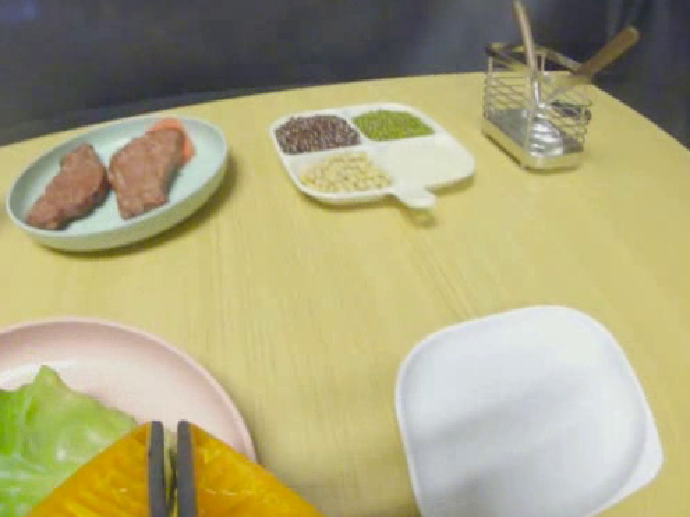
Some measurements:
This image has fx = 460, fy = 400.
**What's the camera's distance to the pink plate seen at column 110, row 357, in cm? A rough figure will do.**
23 centimeters

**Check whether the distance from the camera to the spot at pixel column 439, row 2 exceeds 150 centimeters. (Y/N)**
N

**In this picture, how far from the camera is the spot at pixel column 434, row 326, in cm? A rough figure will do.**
28 centimeters

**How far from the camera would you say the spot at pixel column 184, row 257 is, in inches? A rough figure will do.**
13 inches

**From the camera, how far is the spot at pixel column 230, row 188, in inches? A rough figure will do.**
15 inches

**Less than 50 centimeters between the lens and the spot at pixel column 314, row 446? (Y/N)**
Y

